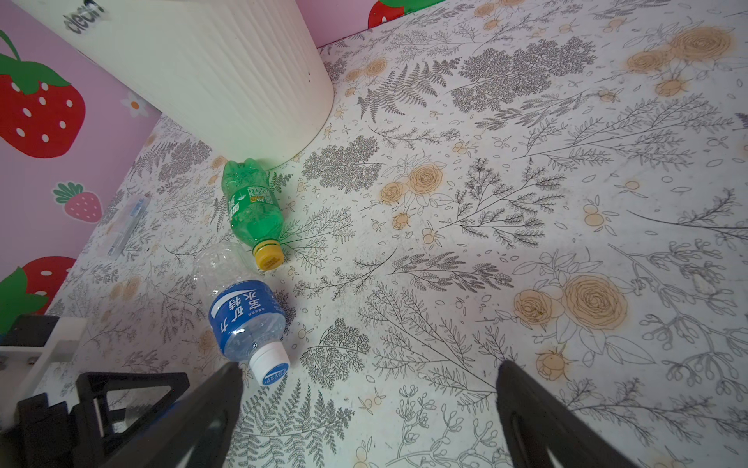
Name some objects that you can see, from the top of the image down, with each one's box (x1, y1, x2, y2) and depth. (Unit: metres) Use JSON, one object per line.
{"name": "white trash bin", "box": [13, 0, 333, 169], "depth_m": 0.307}
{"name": "green plastic bottle", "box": [222, 158, 284, 271], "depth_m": 0.308}
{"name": "clear plastic water bottle", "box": [194, 242, 290, 386], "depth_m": 0.240}

